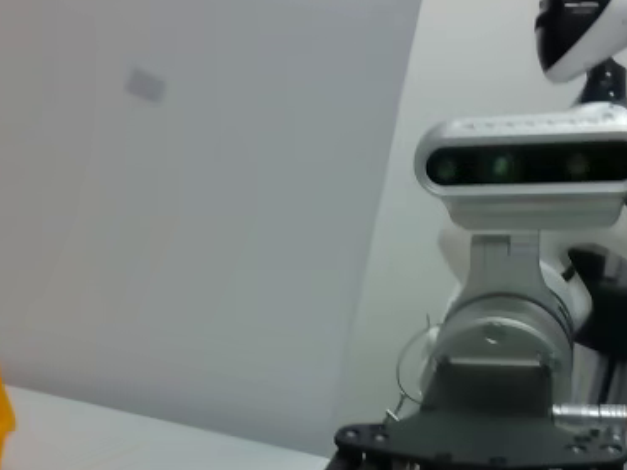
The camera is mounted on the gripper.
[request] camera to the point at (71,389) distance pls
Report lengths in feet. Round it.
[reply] Around 3 ft.
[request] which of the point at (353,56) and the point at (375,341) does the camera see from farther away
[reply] The point at (375,341).
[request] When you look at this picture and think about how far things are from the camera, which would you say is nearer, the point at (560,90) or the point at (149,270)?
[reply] The point at (149,270).
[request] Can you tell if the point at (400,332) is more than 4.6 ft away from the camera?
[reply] Yes.
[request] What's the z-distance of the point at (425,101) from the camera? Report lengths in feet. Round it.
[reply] Around 8 ft.
